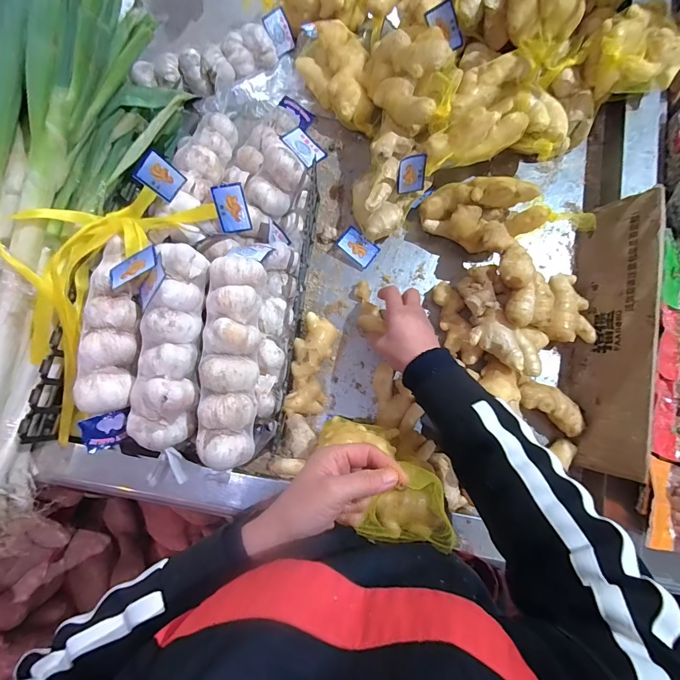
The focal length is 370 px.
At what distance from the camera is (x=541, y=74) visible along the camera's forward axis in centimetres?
54.5

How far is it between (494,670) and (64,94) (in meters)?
0.615

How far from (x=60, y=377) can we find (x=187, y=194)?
0.940ft

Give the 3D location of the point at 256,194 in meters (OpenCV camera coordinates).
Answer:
(-0.111, -0.194, 0.497)

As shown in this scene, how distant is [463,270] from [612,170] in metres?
0.283

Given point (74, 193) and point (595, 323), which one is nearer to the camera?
point (74, 193)

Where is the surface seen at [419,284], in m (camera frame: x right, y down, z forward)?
(0.121, -0.084, 0.566)

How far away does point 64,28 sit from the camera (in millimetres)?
385

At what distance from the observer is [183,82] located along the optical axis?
59.1cm

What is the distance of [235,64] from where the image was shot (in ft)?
1.918

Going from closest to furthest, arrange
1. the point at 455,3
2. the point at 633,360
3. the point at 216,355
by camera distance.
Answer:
the point at 216,355 → the point at 633,360 → the point at 455,3

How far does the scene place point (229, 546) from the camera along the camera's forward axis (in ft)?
0.990

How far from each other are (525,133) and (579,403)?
390 millimetres

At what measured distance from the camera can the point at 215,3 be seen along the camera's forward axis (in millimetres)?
659

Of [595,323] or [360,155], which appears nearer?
[595,323]

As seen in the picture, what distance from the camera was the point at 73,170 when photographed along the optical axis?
46.0cm

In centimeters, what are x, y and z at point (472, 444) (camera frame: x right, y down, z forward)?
(12.8, 10.0, 35.8)

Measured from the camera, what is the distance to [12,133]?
419 mm

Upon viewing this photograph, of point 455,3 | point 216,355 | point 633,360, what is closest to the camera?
point 216,355

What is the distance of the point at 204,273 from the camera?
0.429m

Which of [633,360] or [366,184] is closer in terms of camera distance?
[633,360]

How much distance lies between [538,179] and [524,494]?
0.506 m

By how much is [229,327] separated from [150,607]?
24.4cm
